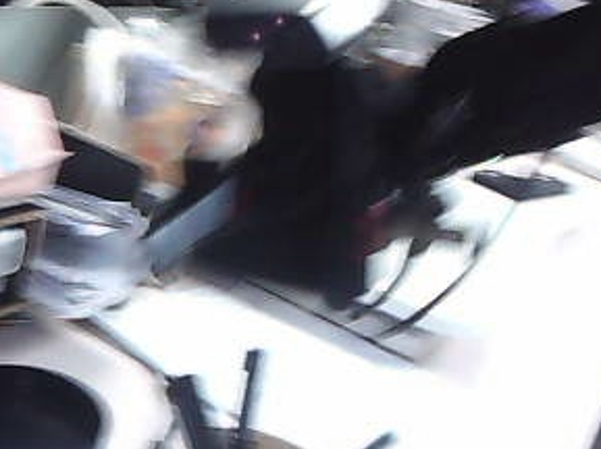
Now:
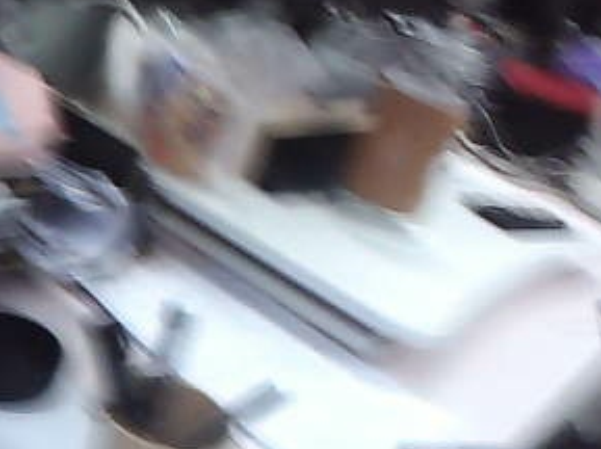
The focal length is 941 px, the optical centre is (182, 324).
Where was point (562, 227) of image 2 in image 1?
[564, 189]
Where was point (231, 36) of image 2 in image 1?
hidden
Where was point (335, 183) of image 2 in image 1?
hidden
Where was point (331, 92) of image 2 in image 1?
hidden
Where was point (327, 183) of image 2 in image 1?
hidden
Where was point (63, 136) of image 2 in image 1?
[55, 162]
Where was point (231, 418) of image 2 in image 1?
out of view
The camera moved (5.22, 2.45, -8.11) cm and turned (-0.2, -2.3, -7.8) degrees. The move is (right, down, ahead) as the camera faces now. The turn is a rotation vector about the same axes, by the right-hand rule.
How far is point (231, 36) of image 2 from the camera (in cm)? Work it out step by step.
Match in image 1: hidden, so can't triangulate
Estimated depth ~ 91.9 cm
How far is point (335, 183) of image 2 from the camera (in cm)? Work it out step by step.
Match in image 1: hidden, so can't triangulate
Estimated depth ~ 104.3 cm
